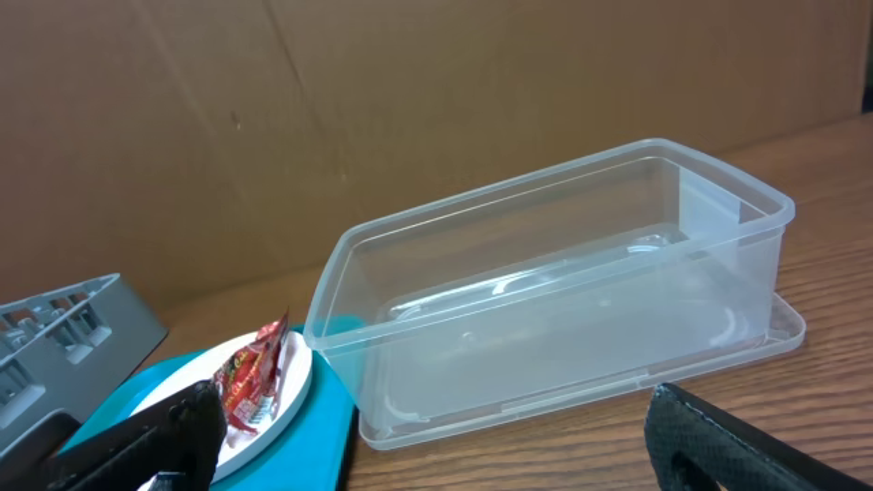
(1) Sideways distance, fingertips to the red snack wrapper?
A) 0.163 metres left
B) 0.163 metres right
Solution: A) 0.163 metres left
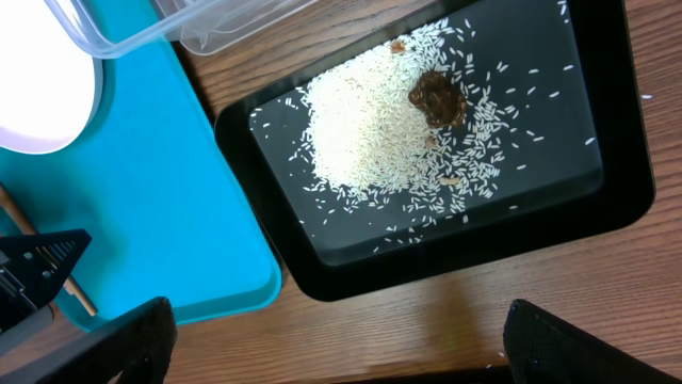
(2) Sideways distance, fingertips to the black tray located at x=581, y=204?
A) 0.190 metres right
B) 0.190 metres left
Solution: A) 0.190 metres right
